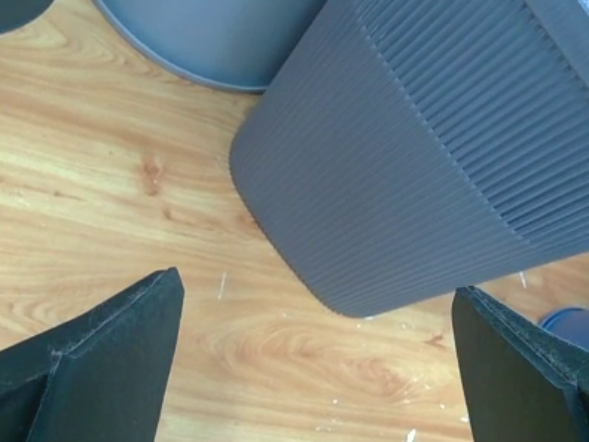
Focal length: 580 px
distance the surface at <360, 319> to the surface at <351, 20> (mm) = 254
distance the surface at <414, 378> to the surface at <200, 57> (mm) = 319
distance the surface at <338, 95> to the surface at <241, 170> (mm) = 132
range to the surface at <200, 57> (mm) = 471
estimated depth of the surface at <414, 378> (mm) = 487
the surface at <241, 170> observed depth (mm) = 452
